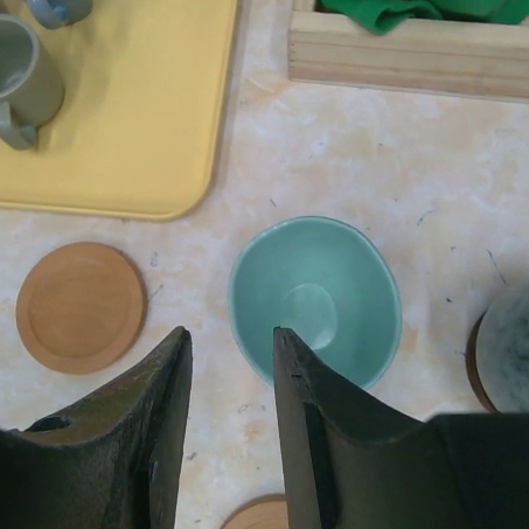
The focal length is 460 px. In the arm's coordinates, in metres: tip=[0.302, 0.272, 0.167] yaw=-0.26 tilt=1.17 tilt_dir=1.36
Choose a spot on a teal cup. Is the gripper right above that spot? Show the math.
Teal cup: pixel (311, 277)
Spot straight below the gripper: (253, 367)
Error right in the image ≈ 0.032 m
Error up in the image ≈ 0.059 m
Image right, in the arm's axes = (cos(yaw), sin(yaw)) = (cos(-0.26), sin(-0.26)) = (0.966, -0.257)
Image up, in the arm's axes = (-sin(yaw), cos(yaw)) = (0.257, 0.966)
Move = error right × image right + error up × image up = 0.032 × (0.966, -0.257) + 0.059 × (0.257, 0.966) = (0.046, 0.049) m
Goal = tip + move = (0.302, 0.272) + (0.046, 0.049) = (0.348, 0.321) m
Length of the move = √(0.046² + 0.049²) = 0.067 m
Lined up (within 0.02 m)? 0.067 ≥ 0.02, so no
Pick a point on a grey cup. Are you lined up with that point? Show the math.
Grey cup: pixel (0, 67)
Spot straight below the gripper: (253, 367)
Error right in the image ≈ -0.190 m
Error up in the image ≈ 0.224 m
Image right, in the arm's axes = (cos(yaw), sin(yaw)) = (cos(-0.26), sin(-0.26)) = (0.966, -0.257)
Image up, in the arm's axes = (-sin(yaw), cos(yaw)) = (0.257, 0.966)
Move = error right × image right + error up × image up = -0.190 × (0.966, -0.257) + 0.224 × (0.257, 0.966) = (-0.126, 0.265) m
Goal = tip + move = (0.302, 0.272) + (-0.126, 0.265) = (0.176, 0.537) m
Length of the move = √((-0.126)² + 0.265²) = 0.293 m
Lined up (within 0.02 m)? 0.293 ≥ 0.02, so no
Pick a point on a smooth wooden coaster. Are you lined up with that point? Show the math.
Smooth wooden coaster: pixel (83, 297)
Spot straight below the gripper: (253, 367)
Error right in the image ≈ -0.120 m
Error up in the image ≈ 0.054 m
Image right, in the arm's axes = (cos(yaw), sin(yaw)) = (cos(-0.26), sin(-0.26)) = (0.966, -0.257)
Image up, in the arm's axes = (-sin(yaw), cos(yaw)) = (0.257, 0.966)
Move = error right × image right + error up × image up = -0.120 × (0.966, -0.257) + 0.054 × (0.257, 0.966) = (-0.102, 0.083) m
Goal = tip + move = (0.302, 0.272) + (-0.102, 0.083) = (0.200, 0.355) m
Length of the move = √((-0.102)² + 0.083²) = 0.132 m
Lined up (within 0.02 m)? 0.132 ≥ 0.02, so no
